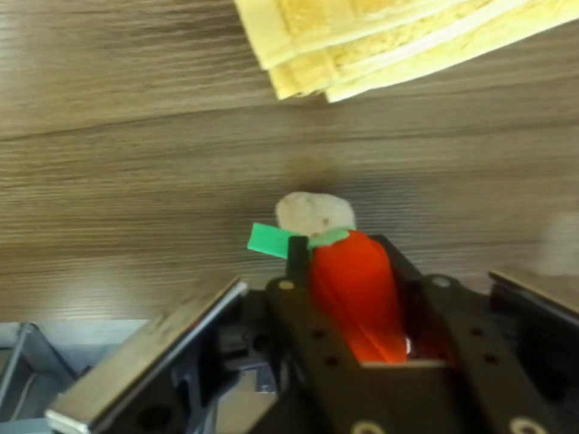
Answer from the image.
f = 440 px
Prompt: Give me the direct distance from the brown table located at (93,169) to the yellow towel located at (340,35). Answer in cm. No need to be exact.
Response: 15 centimeters

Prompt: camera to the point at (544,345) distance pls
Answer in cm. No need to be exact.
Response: 12 centimeters

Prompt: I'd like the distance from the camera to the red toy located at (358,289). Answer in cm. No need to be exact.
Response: 14 centimeters

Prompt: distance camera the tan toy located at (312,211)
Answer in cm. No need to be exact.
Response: 22 centimeters

